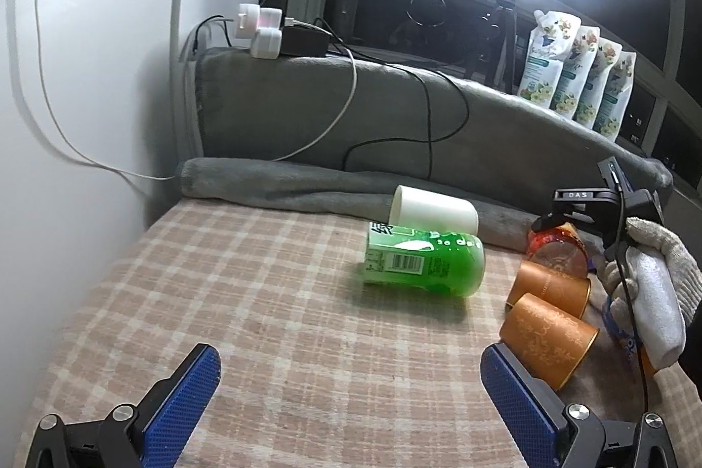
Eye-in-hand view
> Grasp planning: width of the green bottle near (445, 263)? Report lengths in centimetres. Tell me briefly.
The green bottle near (445, 263) has a width of 5.6 centimetres.
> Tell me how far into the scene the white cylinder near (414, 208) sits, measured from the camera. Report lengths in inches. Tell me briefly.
The depth of the white cylinder near (414, 208) is 13.0 inches.
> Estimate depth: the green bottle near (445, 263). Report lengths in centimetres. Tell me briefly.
From where the picture was taken, the green bottle near (445, 263) is about 28.5 centimetres away.
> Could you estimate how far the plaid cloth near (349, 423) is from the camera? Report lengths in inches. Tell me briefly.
From where the picture was taken, the plaid cloth near (349, 423) is about 8.0 inches away.
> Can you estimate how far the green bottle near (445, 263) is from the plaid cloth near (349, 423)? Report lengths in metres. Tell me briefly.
Between the plaid cloth near (349, 423) and the green bottle near (445, 263), the distance is 0.167 metres.
